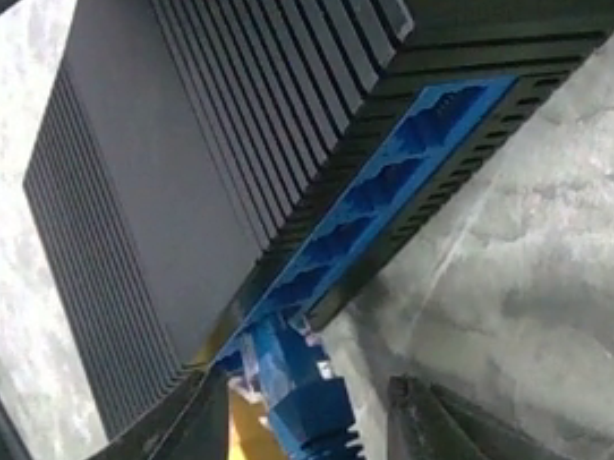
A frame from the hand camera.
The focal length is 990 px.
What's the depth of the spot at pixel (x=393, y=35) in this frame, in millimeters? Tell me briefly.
Along the camera's viewing axis, the spot at pixel (x=393, y=35) is 94 mm out.
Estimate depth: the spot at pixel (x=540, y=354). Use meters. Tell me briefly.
The spot at pixel (x=540, y=354) sits 0.124 m from the camera.
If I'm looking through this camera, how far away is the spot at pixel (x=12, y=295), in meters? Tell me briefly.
From where the picture was taken, the spot at pixel (x=12, y=295) is about 0.382 m away.
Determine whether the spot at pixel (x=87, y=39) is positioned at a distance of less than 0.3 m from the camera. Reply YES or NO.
YES
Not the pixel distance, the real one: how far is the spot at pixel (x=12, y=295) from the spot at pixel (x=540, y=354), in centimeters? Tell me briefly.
Straight-line distance, the spot at pixel (x=12, y=295) to the spot at pixel (x=540, y=354): 29.5 cm.
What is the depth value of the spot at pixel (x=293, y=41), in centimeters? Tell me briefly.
From the lens, the spot at pixel (x=293, y=41) is about 10.9 cm away.
